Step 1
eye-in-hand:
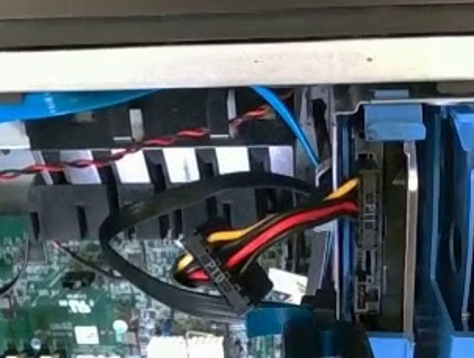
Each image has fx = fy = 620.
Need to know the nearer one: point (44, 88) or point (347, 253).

point (44, 88)

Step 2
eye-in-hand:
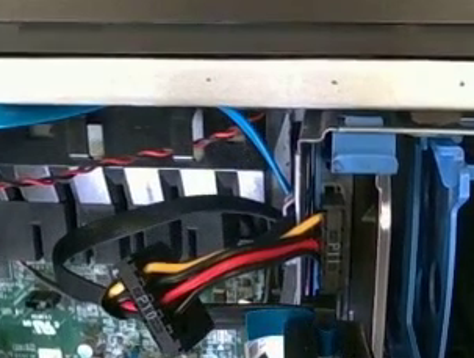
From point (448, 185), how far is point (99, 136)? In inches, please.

4.7 in

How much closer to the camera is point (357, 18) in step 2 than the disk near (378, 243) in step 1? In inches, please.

2.3 in

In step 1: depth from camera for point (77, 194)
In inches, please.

10.2 in

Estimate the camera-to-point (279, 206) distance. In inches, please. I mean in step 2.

8.7 in

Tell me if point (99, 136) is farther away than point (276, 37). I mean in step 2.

yes

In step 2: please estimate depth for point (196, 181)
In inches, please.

8.8 in

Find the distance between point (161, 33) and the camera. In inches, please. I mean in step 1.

6.2 in

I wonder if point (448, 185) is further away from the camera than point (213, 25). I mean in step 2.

yes

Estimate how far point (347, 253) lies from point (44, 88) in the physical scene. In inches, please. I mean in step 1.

4.1 in

